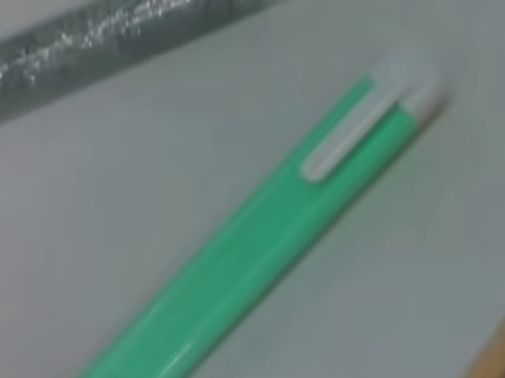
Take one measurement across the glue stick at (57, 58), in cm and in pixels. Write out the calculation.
Physical size ≈ 1.7 cm
Opposite edges: (41, 21), (72, 92)
Size in pixels = sqrt((72 - 41)^2 + (92 - 21)^2) = 77 px
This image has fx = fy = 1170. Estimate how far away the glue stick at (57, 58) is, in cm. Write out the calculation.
Depth = focal length * physical size / size in pixels = 1170 * 1.7 / 77 = 25.8 cm
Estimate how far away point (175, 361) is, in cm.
23.6
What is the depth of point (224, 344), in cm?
24.2
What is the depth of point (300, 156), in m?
0.246
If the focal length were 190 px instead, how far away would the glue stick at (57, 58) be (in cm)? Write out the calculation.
Depth = focal length * physical size / size in pixels = 190 * 1.7 / 77 = 4.2 cm
